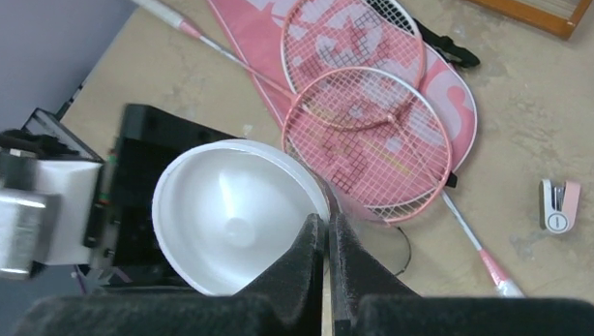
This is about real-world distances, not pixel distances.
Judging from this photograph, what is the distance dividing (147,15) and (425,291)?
2.173 ft

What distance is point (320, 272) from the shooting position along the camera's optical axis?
3.53 inches

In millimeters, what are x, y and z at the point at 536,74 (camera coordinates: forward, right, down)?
(527, 314, -124)

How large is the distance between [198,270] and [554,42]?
56.4 cm

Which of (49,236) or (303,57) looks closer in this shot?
(49,236)

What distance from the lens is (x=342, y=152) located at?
22.62 inches

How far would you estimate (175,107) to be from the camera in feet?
2.339

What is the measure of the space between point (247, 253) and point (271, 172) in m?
0.033

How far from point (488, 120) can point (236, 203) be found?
0.474 metres

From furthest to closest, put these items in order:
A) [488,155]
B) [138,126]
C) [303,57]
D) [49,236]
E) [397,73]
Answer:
[303,57] → [397,73] → [488,155] → [138,126] → [49,236]

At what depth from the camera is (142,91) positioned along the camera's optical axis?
745mm

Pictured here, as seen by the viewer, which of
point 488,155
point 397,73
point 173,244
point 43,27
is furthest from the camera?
point 43,27

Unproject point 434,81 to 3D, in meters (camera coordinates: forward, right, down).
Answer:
(0.553, 0.186, -0.116)

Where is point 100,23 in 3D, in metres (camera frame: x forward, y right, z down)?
(0.806, -0.360, -0.265)

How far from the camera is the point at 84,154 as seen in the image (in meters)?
0.756

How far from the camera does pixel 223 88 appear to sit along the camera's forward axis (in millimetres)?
689

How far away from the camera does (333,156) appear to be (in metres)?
0.578

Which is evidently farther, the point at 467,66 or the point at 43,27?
the point at 43,27

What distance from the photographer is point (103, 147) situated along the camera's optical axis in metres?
0.748

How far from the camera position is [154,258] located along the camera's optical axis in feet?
0.909

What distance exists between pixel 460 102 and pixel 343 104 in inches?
6.25

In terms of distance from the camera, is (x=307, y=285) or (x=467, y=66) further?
(x=467, y=66)

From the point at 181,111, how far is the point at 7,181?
1.656 feet
